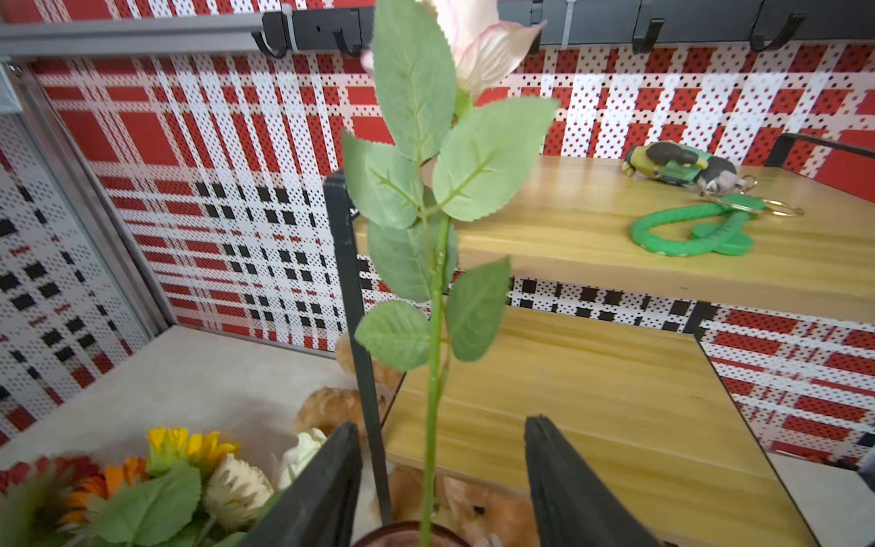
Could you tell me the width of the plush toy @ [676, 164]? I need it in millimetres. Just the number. 24
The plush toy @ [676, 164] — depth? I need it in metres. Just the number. 0.191
